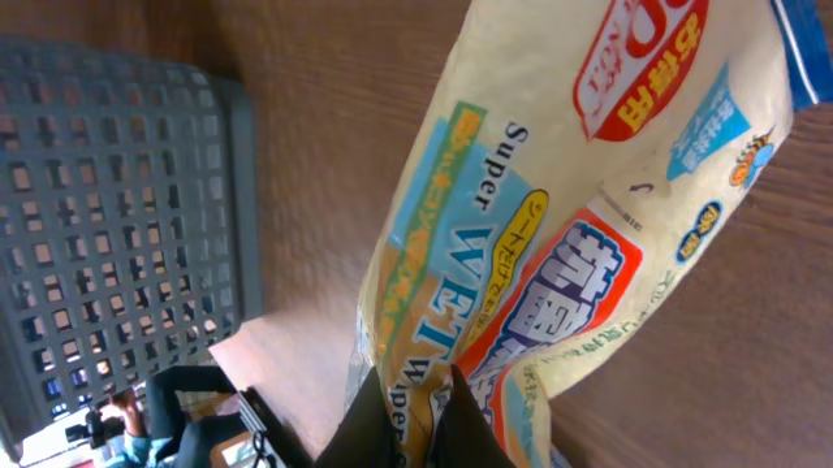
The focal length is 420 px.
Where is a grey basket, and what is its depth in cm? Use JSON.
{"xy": [128, 293], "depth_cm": 44.4}
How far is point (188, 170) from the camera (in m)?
0.451
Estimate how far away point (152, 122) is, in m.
0.411
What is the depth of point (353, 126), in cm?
35.8
